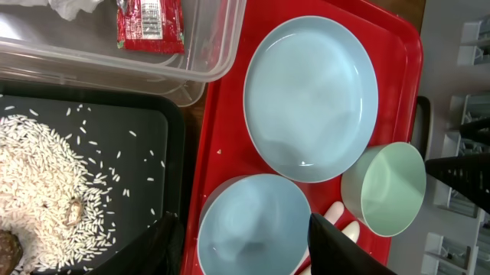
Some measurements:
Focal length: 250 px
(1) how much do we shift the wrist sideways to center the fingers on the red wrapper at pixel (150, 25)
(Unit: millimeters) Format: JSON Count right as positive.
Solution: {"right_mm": -81}
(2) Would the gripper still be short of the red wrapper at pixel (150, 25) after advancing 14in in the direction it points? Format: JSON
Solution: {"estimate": false}
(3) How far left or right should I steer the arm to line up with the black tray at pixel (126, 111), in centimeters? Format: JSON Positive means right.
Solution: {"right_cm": -10.6}
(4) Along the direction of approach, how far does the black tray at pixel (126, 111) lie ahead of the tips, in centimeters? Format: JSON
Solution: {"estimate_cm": 14.0}
